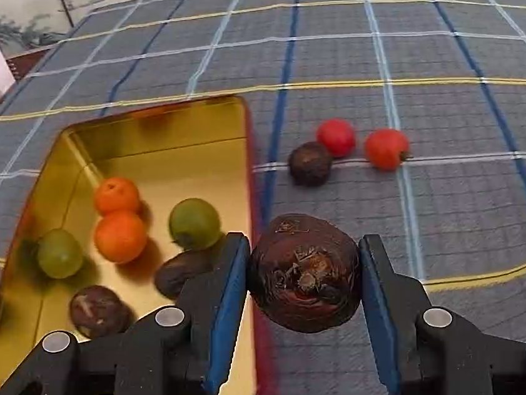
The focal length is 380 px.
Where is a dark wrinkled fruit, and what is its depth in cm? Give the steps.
Pixel: (311, 163)
Endpoints: (310, 141), (310, 187)
Size in pixels = 187 − 141 = 46 px
Physical size ≈ 3.5 cm
Distance = focal length × physical size ÷ size in pixels = 380 × 3.5 ÷ 46 = 28.9 cm
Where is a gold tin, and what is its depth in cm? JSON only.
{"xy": [150, 152], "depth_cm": 33.6}
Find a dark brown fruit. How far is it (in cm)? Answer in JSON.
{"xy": [304, 274], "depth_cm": 10.1}
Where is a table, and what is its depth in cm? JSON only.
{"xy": [488, 71], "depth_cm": 38.6}
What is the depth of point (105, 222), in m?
0.240
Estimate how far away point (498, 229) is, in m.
0.244
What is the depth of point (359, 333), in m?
0.205
